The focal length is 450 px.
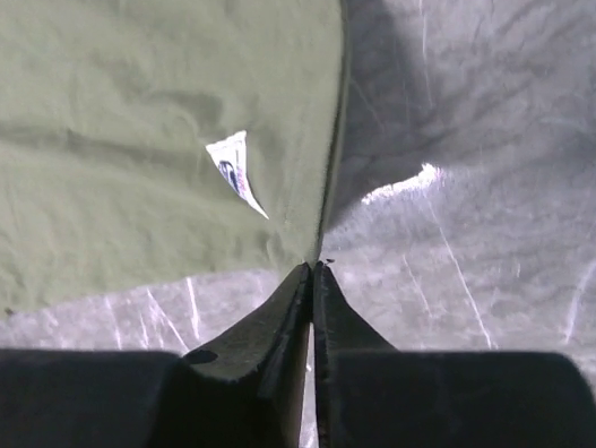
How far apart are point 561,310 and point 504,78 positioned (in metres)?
0.107

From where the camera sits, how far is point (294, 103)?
205 mm

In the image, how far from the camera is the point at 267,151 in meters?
0.222

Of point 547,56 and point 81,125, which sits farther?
point 81,125

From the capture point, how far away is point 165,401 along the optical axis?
0.107 ft

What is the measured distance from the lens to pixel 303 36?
18.8 centimetres

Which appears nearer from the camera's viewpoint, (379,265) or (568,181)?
(568,181)

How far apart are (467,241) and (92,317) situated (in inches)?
11.63

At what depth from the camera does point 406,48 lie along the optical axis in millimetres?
174

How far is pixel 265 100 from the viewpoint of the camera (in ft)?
0.694

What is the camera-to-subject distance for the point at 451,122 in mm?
179

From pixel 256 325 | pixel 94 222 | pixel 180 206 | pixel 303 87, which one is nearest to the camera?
pixel 256 325

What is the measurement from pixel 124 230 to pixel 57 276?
0.101 metres

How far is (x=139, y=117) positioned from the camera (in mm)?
249

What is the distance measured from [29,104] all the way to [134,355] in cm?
30.0

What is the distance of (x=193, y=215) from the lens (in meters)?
0.264

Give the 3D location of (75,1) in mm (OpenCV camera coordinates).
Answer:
(-114, -114, 232)

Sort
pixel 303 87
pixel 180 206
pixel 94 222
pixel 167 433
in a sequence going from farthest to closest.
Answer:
1. pixel 94 222
2. pixel 180 206
3. pixel 303 87
4. pixel 167 433

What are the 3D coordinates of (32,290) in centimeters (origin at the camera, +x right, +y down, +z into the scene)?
(-21.8, 5.4, 37.9)

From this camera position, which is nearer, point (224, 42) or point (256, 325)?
point (256, 325)

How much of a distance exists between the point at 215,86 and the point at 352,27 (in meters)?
0.076

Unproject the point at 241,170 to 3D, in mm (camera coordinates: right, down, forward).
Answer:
(-29, -28, 233)
